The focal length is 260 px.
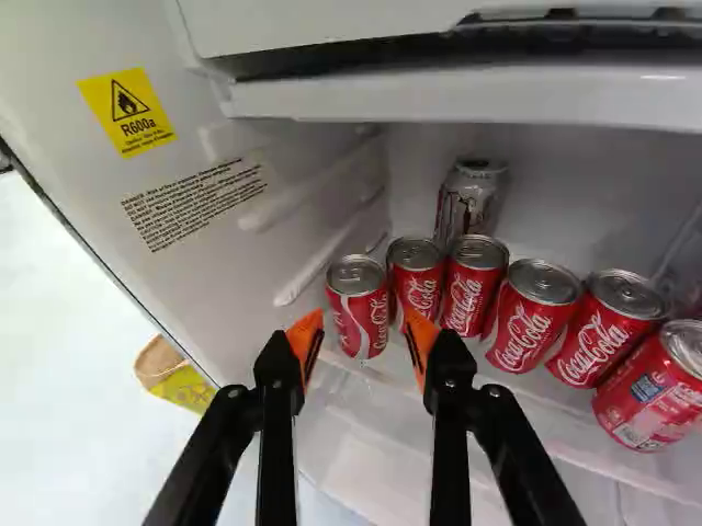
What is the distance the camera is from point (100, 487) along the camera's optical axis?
1.714 ft

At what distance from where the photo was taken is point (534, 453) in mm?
93

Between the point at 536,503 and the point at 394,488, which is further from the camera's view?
the point at 394,488

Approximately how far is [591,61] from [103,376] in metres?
1.090

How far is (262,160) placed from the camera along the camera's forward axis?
0.631 feet

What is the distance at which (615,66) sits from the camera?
0.261ft

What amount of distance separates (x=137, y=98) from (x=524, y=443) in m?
0.224

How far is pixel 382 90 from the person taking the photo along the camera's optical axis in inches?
4.44

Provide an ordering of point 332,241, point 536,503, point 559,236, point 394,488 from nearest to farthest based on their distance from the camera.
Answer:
1. point 536,503
2. point 332,241
3. point 559,236
4. point 394,488

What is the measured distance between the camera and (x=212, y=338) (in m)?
0.194

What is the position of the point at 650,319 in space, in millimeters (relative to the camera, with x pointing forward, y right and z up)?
(176, 200, -32)

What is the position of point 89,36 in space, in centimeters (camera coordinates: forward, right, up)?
(10.0, -11.2, 9.7)

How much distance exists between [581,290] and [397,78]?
203mm

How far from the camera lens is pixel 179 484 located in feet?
0.274

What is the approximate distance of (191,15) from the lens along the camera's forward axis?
11.6 centimetres

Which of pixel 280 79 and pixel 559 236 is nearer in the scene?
pixel 280 79

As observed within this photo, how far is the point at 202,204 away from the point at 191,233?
20 mm

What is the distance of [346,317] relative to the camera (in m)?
0.236

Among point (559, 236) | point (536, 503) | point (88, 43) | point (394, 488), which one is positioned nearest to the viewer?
point (536, 503)

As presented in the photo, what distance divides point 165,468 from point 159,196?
68.8 cm

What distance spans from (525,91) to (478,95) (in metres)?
0.016

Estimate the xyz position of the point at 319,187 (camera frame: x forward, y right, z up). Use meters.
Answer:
(0.261, -0.042, 0.086)

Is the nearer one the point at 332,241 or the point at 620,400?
the point at 620,400
